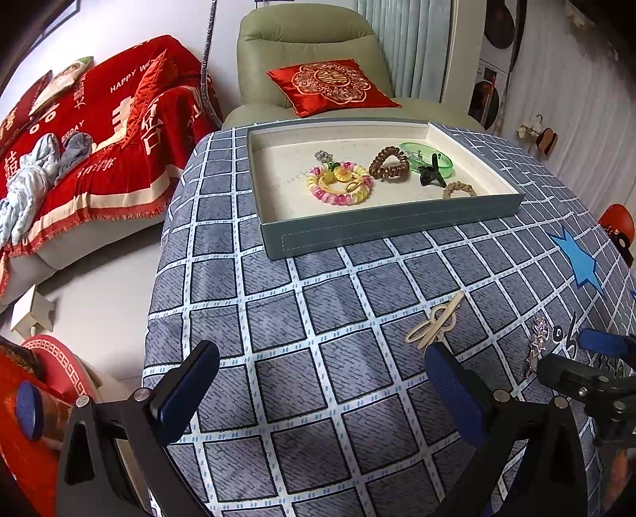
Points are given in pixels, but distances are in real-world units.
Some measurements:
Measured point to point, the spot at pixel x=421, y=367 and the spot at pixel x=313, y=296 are 82mm apart.
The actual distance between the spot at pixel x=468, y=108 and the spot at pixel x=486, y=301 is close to 1534mm.
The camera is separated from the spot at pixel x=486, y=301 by 154mm.
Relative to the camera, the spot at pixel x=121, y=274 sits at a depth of 837mm.
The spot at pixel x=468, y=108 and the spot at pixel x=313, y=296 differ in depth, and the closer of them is the spot at pixel x=313, y=296.
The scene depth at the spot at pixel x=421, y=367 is 128mm.
